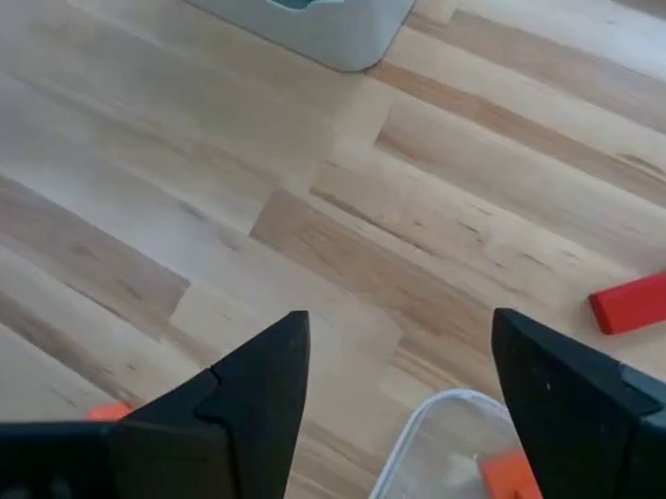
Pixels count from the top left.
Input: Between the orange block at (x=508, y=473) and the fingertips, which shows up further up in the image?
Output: the fingertips
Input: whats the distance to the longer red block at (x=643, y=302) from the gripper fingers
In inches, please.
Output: 8.1
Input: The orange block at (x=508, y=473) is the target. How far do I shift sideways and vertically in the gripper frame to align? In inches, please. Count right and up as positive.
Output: 2.7, -5.7
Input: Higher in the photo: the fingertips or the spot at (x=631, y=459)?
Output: the fingertips
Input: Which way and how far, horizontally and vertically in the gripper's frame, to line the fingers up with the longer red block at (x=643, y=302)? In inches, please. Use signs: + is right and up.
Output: 5.8, -2.4
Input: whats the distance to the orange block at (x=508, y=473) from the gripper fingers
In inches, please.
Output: 7.3
